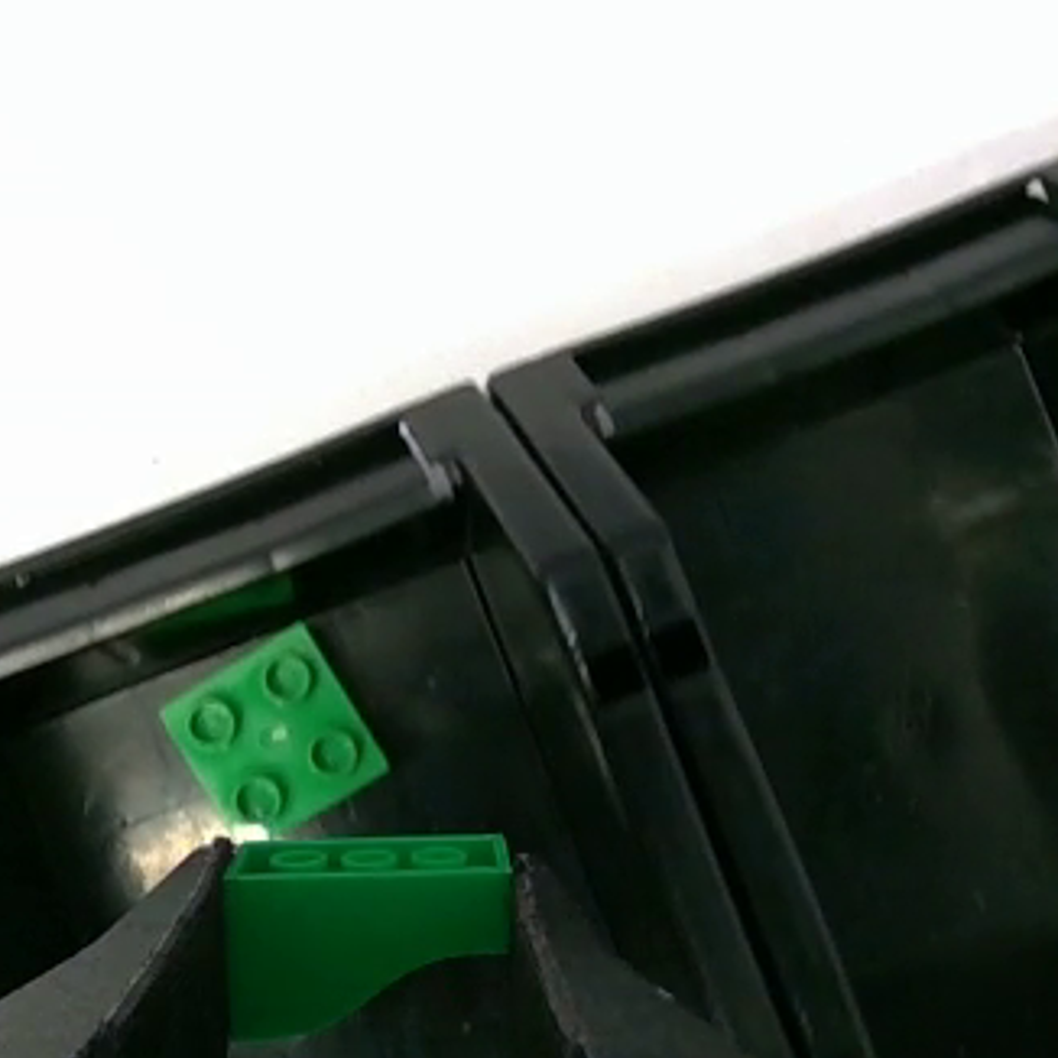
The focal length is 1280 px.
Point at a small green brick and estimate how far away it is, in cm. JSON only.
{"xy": [277, 744], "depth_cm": 23.1}
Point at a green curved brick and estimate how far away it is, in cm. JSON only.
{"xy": [329, 920], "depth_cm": 13.5}
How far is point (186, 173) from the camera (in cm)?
24.8
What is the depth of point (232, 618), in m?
0.226
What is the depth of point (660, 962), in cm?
19.2
